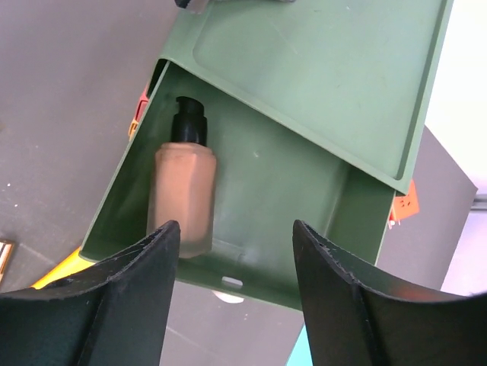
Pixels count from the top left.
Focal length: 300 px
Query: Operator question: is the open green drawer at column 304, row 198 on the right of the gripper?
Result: yes
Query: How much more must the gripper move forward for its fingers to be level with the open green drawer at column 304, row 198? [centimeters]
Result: about 7.8 centimeters
